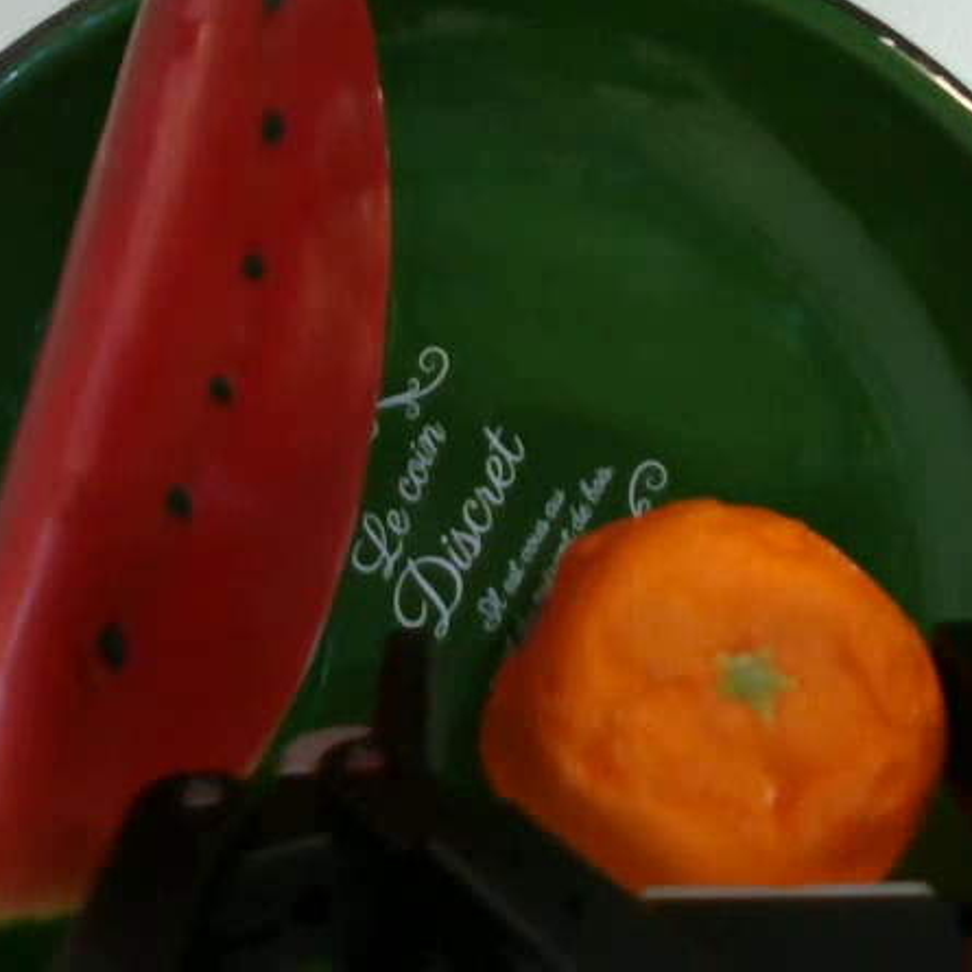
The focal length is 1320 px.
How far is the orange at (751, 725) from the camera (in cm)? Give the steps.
Actual size ≈ 5.7 cm
Opposite edges: (544, 607), (919, 822)
Size in pixels = √((919 - 544)² + (822 - 607)²) = 432 px
Distance = focal length · actual size / size in pixels = 1320 · 5.7 / 432 = 17.4 cm
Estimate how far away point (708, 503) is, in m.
0.190
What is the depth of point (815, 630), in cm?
17.8
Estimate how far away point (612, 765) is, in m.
0.174
